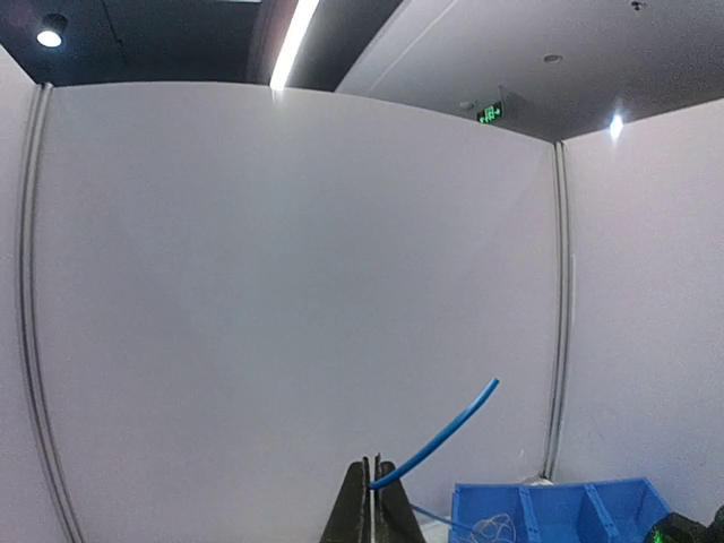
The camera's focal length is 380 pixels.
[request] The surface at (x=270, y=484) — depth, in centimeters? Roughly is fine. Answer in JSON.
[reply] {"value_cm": 66}
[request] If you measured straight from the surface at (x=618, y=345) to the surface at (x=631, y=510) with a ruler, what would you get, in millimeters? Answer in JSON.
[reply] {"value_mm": 403}
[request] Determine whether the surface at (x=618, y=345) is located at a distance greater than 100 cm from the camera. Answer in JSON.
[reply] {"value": false}
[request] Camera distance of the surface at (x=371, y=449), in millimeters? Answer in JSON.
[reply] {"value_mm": 740}
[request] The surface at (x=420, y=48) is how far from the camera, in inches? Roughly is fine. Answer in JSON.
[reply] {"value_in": 80}
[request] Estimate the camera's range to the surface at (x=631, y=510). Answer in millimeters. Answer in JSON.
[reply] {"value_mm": 619}
